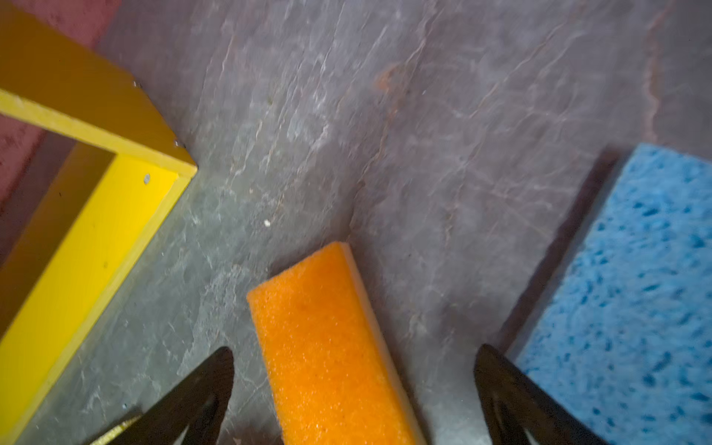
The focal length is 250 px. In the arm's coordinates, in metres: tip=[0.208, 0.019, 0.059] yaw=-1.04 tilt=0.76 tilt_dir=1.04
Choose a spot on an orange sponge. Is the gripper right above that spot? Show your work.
Orange sponge: at (331, 347)
Spot straight below the gripper: (382, 331)
Gap right in the image ≈ -0.026 m
Gap up in the image ≈ -0.009 m
Image right, in the arm's axes = (cos(yaw), sin(yaw)) = (cos(-1.04), sin(-1.04)) = (0.506, -0.862)
Image up, in the arm's axes = (-sin(yaw), cos(yaw)) = (0.862, 0.506)
Move = gap right × image right + gap up × image up = -0.026 × (0.506, -0.862) + (-0.009) × (0.862, 0.506) = (-0.021, 0.018) m
Goal = tip + move = (0.208, 0.019) + (-0.021, 0.018) = (0.187, 0.037) m
Distance to move = √((-0.021)² + 0.018²) = 0.028 m
Lined up (within 0.02 m)? 0.028 ≥ 0.02, so no
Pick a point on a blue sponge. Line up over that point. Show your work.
Blue sponge: at (635, 308)
Spot straight below the gripper: (382, 331)
Gap right in the image ≈ 0.102 m
Gap up in the image ≈ 0.016 m
Image right, in the arm's axes = (cos(yaw), sin(yaw)) = (cos(-1.04), sin(-1.04)) = (0.506, -0.862)
Image up, in the arm's axes = (-sin(yaw), cos(yaw)) = (0.862, 0.506)
Move = gap right × image right + gap up × image up = 0.102 × (0.506, -0.862) + 0.016 × (0.862, 0.506) = (0.065, -0.080) m
Goal = tip + move = (0.208, 0.019) + (0.065, -0.080) = (0.273, -0.061) m
Distance to move = √(0.065² + (-0.080)²) = 0.103 m
Lined up before moving (within 0.02 m)? 0.103 ≥ 0.02, so no
